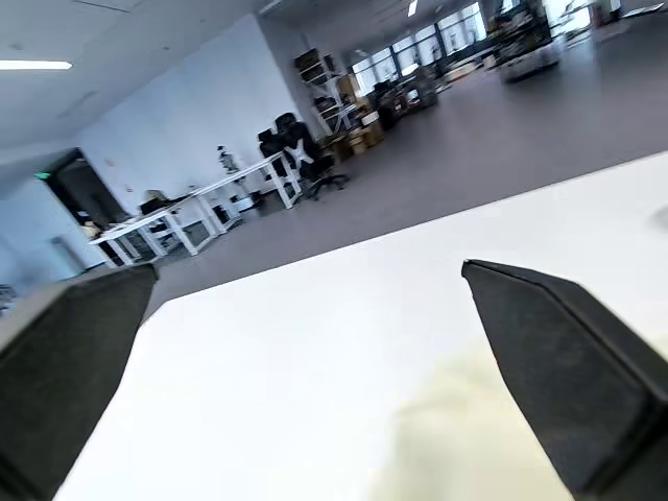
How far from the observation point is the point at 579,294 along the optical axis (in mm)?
61

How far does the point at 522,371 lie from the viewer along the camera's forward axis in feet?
0.239

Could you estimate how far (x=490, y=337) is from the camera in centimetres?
8.6

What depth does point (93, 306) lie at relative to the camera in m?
0.070

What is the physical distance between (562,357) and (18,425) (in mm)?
94

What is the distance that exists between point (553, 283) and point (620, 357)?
0.020 meters

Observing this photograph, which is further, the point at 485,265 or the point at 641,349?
the point at 485,265

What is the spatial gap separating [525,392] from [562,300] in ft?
0.084

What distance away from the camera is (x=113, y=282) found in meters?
0.077

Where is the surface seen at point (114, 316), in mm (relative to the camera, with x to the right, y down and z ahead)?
(-53, 13, 77)

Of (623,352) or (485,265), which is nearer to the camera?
(623,352)

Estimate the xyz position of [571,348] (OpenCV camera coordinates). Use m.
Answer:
(0.043, 0.015, 0.058)

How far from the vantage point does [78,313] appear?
65mm

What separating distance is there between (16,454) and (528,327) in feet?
0.314

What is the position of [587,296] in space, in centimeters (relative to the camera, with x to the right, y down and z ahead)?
(4.9, 0.6, 6.1)

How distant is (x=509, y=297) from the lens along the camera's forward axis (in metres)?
0.075

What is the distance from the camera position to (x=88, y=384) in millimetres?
66

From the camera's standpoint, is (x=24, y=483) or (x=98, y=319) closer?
(x=24, y=483)

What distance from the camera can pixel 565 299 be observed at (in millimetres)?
61
